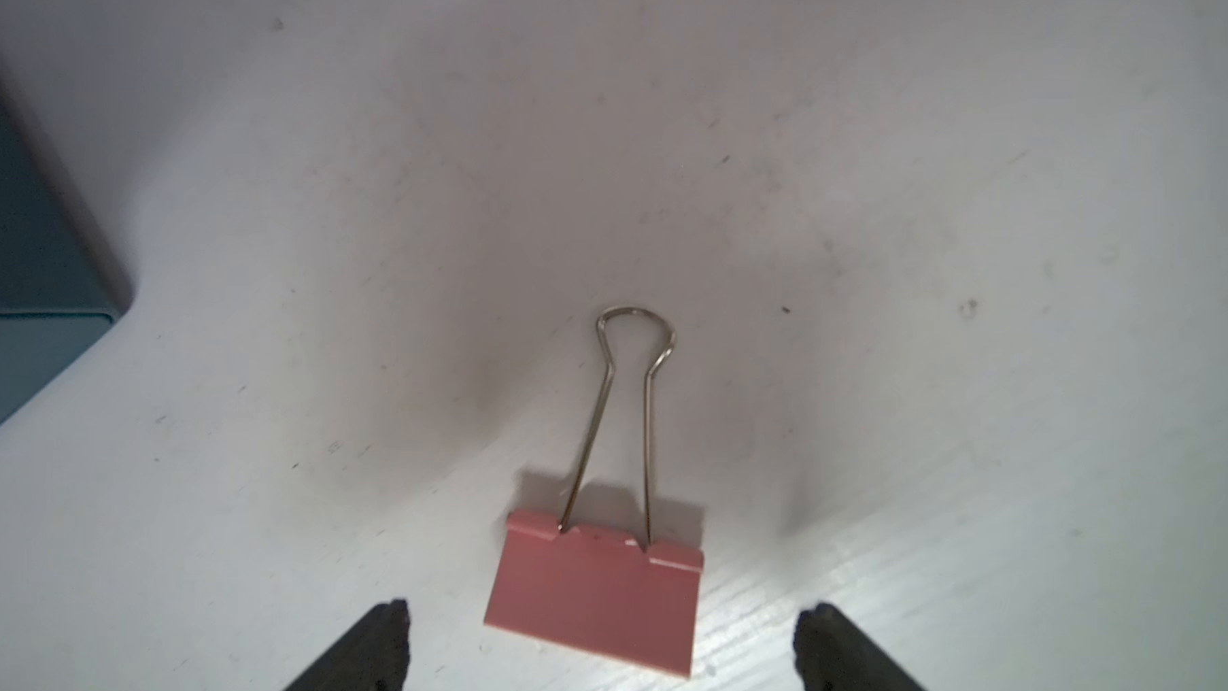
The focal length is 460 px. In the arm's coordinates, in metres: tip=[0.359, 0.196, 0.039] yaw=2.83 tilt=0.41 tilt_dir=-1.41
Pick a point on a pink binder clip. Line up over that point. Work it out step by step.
Pink binder clip: at (590, 592)
Spot straight below the gripper: (619, 567)
Offset right in the picture ≈ -0.007 m
Offset up in the picture ≈ -0.007 m
Picture right, in the arm's axes = (cos(yaw), sin(yaw)) = (cos(2.83), sin(2.83)) = (-0.952, 0.307)
Picture up, in the arm's axes = (-sin(yaw), cos(yaw)) = (-0.307, -0.952)
Move = offset right × picture right + offset up × picture up = -0.007 × (-0.952, 0.307) + (-0.007) × (-0.307, -0.952) = (0.009, 0.005) m
Target = tip + move = (0.359, 0.196) + (0.009, 0.005) = (0.368, 0.201) m
Distance to move = √(0.009² + 0.005²) = 0.010 m
Lined up before the move (within 0.02 m)? 0.010 < 0.02, so yes
